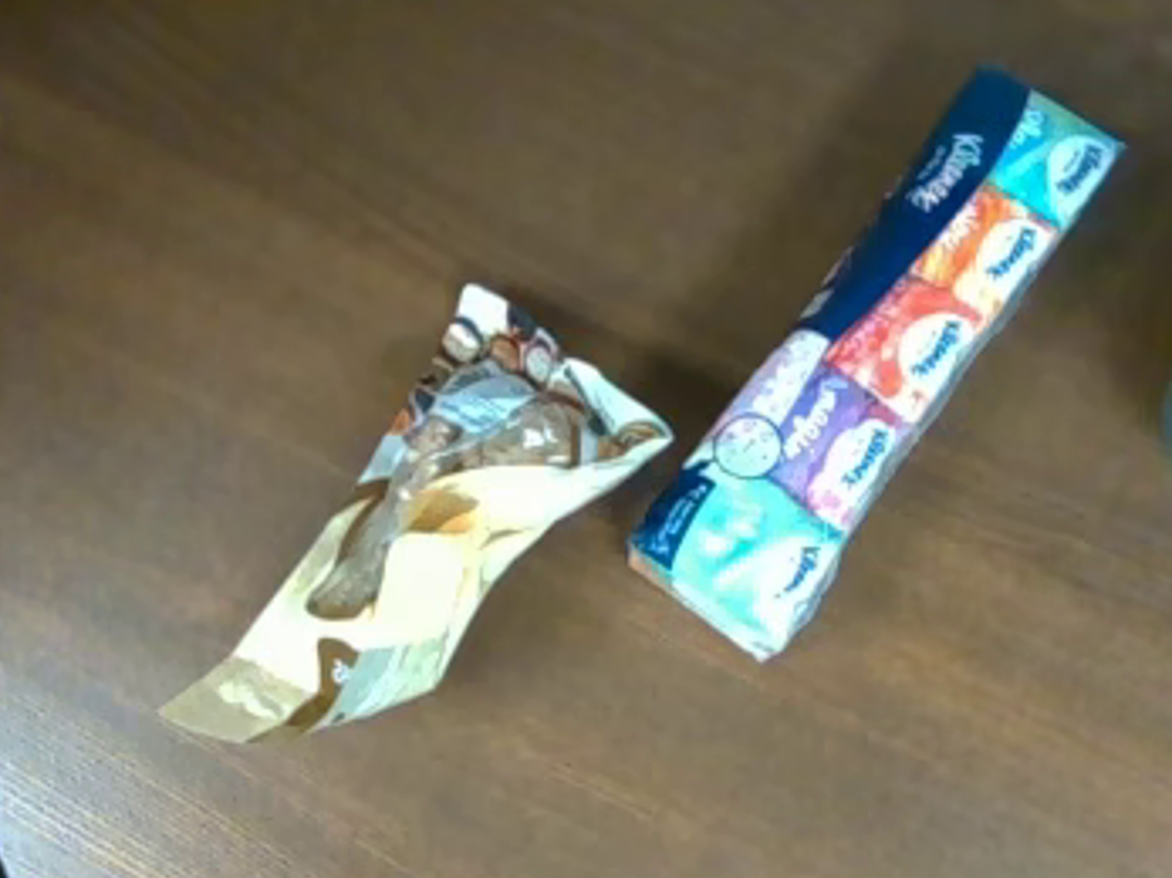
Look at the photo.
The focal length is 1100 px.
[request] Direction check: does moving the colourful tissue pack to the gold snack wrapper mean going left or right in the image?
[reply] left
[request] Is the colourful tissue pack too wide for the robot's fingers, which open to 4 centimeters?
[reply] yes
